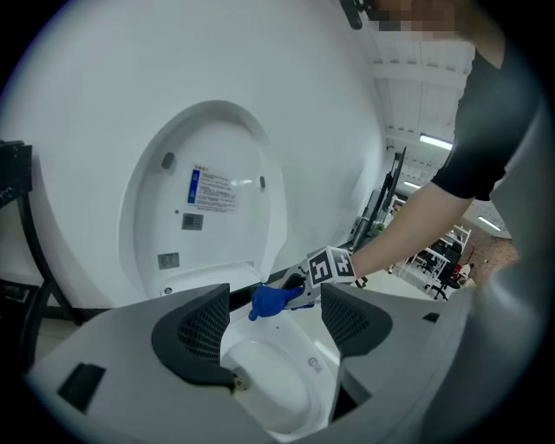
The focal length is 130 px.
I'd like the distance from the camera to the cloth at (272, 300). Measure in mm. 295 millimetres.
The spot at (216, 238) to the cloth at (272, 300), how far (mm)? Looks like 226 millimetres.
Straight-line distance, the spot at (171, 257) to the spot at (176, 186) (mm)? It's about 170 millimetres.
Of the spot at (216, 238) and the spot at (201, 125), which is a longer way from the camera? The spot at (216, 238) is deeper.
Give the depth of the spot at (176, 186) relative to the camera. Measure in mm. Depth: 249 millimetres.
